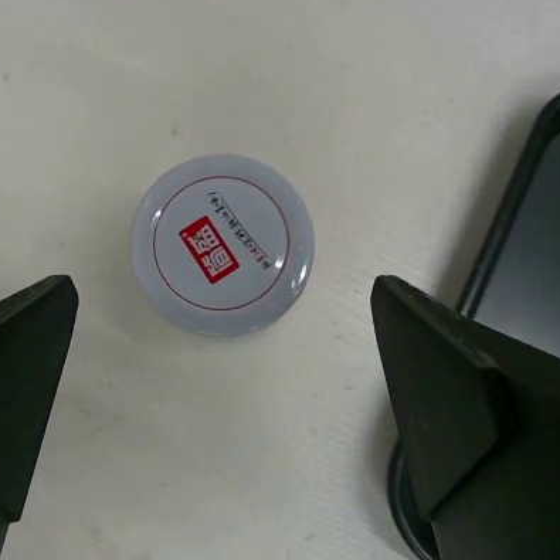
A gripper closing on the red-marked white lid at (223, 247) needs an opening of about 60 mm.
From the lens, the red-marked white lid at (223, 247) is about 179 mm away.
